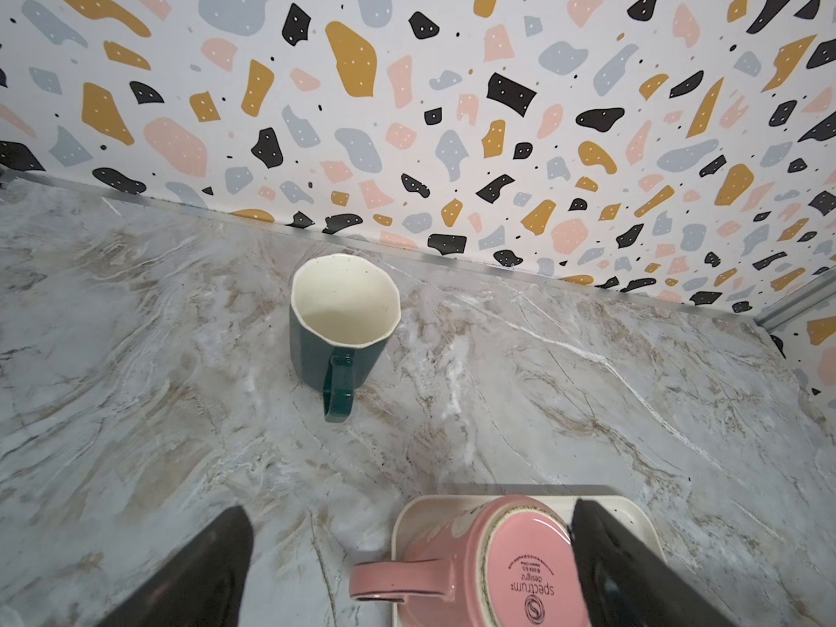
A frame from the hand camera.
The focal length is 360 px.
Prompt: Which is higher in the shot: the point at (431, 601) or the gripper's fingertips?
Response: the gripper's fingertips

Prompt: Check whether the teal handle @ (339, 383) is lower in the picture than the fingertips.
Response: no

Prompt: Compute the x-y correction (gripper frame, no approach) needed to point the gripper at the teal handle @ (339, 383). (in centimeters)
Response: left: 4.9 and down: 6.1

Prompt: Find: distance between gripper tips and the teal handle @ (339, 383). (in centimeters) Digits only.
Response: 16.5

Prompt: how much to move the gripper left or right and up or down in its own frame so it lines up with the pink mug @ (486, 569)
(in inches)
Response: right: 1.6 and down: 4.4

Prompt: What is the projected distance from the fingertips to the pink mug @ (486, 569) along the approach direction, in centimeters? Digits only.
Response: 5.6

